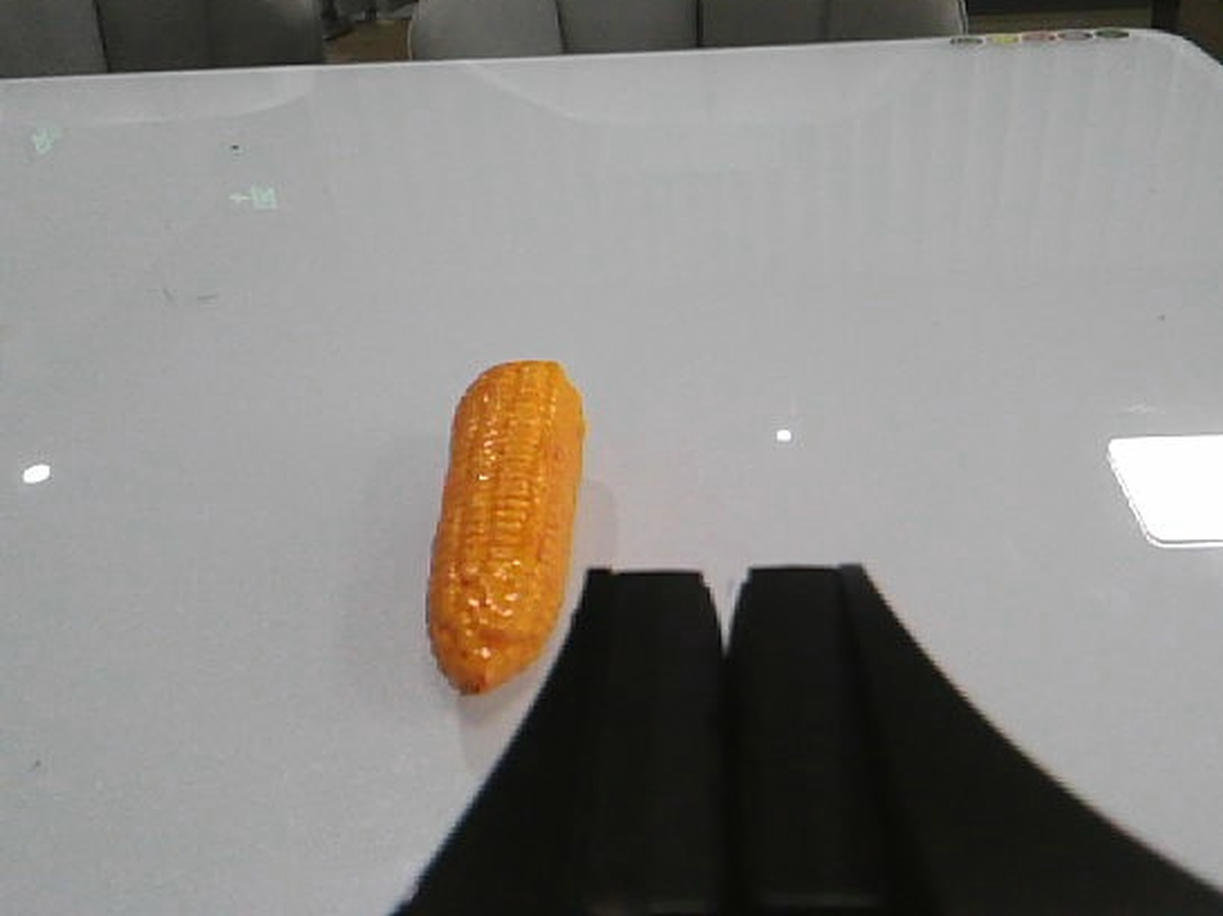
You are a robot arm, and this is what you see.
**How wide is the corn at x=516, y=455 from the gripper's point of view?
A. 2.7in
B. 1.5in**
B.

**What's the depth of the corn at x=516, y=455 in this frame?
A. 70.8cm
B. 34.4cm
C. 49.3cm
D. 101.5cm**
B.

